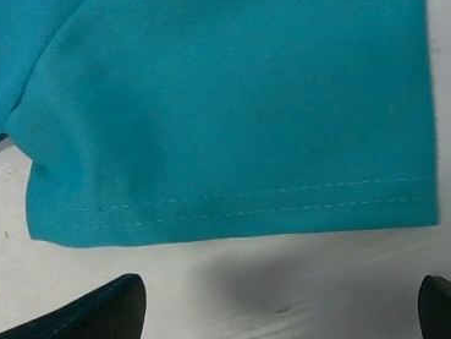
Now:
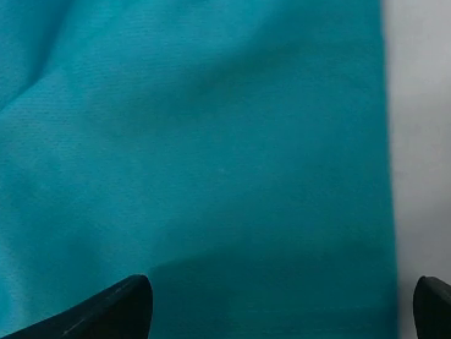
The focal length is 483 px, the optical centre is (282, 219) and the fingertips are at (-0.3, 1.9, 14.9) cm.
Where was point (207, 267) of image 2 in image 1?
[255, 147]
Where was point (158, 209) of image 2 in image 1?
[212, 93]
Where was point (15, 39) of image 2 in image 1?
out of view
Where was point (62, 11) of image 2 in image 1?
out of view
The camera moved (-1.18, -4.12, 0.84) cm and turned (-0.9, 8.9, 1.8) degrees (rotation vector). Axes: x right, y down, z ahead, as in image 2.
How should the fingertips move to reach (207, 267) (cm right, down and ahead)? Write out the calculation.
Match in image 1: (255, 147)
Lens distortion: small
Corrected for the turn = (255, 147) rotated by (0.9, -8.9, -1.8) degrees = (176, 140)
Disparity in y = 140 − 267 = -127 px
Pixels from centre = 140 − 219 = -79 px
Depth = (focal length × move down − pixels from centre × move ahead) / disparity = (483 × (-4.12) − (-79) × 0.84) / (-127) = (-1989.96 − (-66.36)) / (-127) = -1923.6 / (-127) = 15.1 cm
Right of the camera = (x − centre x) × depth / focal length = (207 − 282) × 15.1 / 483 = -2.3 cm
Down from the camera = (y − centre y) × depth / focal length = (267 − 219) × 15.1 / 483 = 1.5 cm
From the fingertips = (right, down, depth) − fingertips = (-2.3, 1.5, 15.1) − (-0.3, 1.9, 14.9) = (-2.0, -0.4, 0.2) cm
Between the fingers? maybe
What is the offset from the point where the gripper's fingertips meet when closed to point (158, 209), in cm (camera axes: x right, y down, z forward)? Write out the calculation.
Match in image 1: (212, 93)
Lens distortion: small
Corrected for the turn = (212, 93) rotated by (0.9, -8.9, -1.8) degrees = (128, 84)
Disparity in y = 84 − 209 = -125 px
Pixels from centre = 84 − 219 = -135 px
Depth = (focal length × move down − pixels from centre × move ahead) / disparity = (483 × (-4.12) − (-135) × 0.84) / (-125) = (-1989.96 − (-113.4)) / (-125) = -1876.56 / (-125) = 15.0 cm
Right of the camera = (x − centre x) × depth / focal length = (158 − 282) × 15.0 / 483 = -3.9 cm
Down from the camera = (y − centre y) × depth / focal length = (209 − 219) × 15.0 / 483 = -0.3 cm
From the fingertips = (right, down, depth) − fingertips = (-3.9, -0.3, 15.0) − (-0.3, 1.9, 14.9) = (-3.6, -2.2, 0.1) cm
Between the fingers? no
